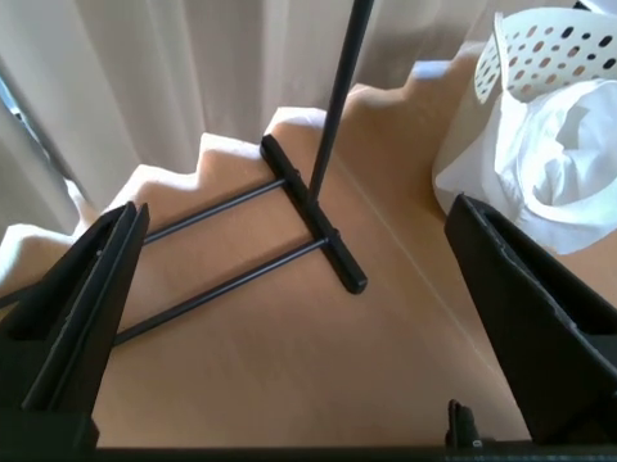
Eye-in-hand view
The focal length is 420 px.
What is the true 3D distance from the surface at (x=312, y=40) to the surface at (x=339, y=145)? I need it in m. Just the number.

0.254

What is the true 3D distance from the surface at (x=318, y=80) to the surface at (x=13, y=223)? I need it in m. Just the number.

0.695

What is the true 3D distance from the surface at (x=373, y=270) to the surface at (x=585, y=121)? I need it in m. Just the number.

0.422

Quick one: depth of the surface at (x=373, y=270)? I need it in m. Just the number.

0.867

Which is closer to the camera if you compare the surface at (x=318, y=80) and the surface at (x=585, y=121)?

surface at (x=585, y=121)

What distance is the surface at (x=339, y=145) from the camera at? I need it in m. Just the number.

1.006

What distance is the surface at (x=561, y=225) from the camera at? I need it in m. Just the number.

0.611

